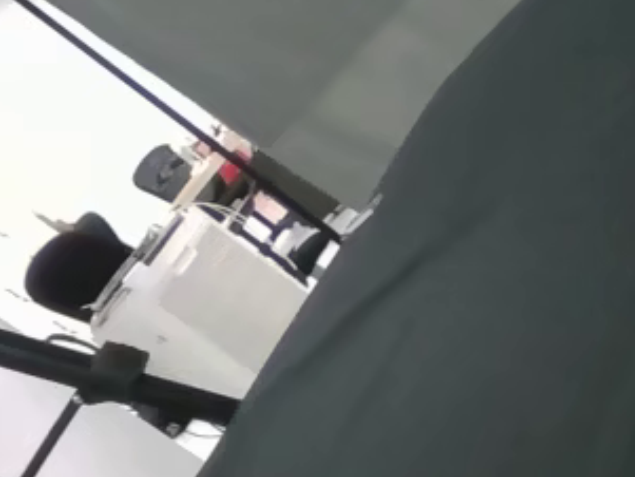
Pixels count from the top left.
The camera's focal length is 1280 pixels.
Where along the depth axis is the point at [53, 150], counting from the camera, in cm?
About 806.4 cm
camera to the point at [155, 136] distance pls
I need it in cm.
About 816.0 cm
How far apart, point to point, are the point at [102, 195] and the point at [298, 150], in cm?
About 567.4 cm
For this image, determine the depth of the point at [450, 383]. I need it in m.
About 0.454 m
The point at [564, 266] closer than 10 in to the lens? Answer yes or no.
No
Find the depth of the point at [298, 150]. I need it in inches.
About 100.0 in
